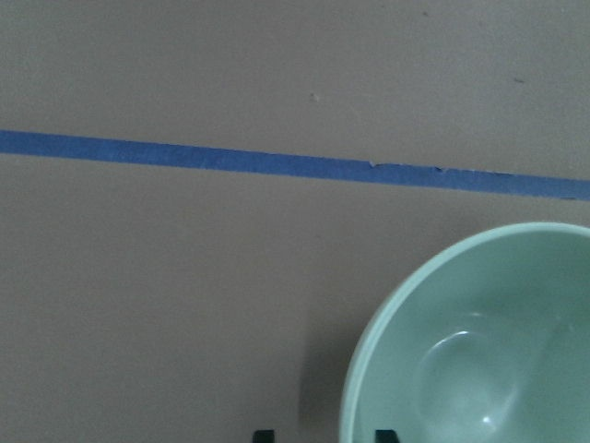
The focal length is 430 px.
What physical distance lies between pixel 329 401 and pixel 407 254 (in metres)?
0.07

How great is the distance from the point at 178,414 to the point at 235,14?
177mm

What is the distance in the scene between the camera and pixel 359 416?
6.58 inches

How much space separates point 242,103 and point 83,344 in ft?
0.40

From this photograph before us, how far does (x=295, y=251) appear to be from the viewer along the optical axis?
0.19 metres

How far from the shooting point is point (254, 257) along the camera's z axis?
18.5 cm

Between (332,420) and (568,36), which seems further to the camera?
(568,36)

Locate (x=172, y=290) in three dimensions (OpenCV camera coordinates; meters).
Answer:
(-0.051, 0.028, 0.179)

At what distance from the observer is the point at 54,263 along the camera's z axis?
0.17 metres

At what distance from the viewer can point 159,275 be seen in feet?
0.59

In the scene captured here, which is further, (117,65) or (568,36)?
(568,36)

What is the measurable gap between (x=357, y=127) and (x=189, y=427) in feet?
0.48

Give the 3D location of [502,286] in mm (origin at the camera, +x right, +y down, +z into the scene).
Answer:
(86, 26, 178)

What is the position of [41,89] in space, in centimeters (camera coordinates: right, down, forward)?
(-10.9, -5.8, 18.4)

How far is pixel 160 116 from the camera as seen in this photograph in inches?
7.41

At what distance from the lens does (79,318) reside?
0.569ft

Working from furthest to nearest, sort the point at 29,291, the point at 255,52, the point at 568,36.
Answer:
1. the point at 568,36
2. the point at 255,52
3. the point at 29,291

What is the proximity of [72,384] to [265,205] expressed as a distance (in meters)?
0.11

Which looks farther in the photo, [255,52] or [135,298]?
[255,52]

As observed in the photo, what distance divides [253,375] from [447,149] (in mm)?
134

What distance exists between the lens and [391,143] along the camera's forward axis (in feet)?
0.65

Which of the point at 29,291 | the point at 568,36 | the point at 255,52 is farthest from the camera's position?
the point at 568,36

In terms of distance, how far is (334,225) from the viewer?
0.625 ft
